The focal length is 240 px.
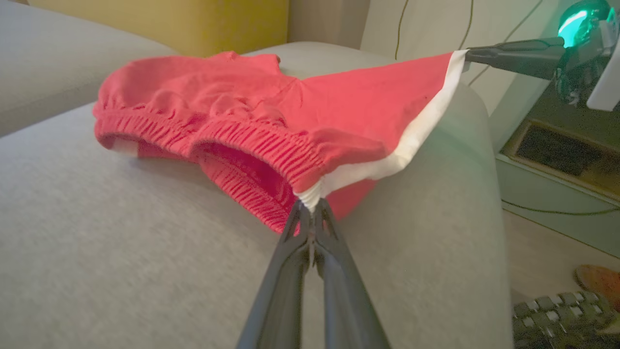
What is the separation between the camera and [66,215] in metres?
0.145

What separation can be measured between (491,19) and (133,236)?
1018mm

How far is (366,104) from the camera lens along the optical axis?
251mm

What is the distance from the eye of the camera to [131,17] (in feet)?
2.001

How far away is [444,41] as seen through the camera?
0.782 m

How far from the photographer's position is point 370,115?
0.774 feet

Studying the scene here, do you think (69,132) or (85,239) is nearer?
(85,239)

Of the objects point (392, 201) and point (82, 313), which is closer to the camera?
point (82, 313)

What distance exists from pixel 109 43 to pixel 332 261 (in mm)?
663

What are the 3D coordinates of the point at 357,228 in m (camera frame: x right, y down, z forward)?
(0.035, 0.032, 0.176)

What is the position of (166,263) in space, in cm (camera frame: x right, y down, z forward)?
(-8.2, 4.5, 13.3)

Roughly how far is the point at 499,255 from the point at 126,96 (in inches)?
13.80

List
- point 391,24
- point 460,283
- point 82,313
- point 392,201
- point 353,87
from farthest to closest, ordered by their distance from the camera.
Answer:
point 391,24 > point 353,87 > point 392,201 > point 460,283 > point 82,313

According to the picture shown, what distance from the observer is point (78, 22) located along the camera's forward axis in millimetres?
584

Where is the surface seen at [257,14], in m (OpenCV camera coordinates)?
(-0.138, -0.448, 0.612)

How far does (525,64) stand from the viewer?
21.6cm

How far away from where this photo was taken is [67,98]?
0.369 m

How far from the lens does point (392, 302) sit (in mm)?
145

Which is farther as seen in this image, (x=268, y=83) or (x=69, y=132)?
(x=268, y=83)

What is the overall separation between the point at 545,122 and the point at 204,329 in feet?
2.893

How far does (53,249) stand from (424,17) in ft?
3.368

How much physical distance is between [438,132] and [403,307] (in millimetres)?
255

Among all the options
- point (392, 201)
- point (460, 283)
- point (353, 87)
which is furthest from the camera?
point (353, 87)
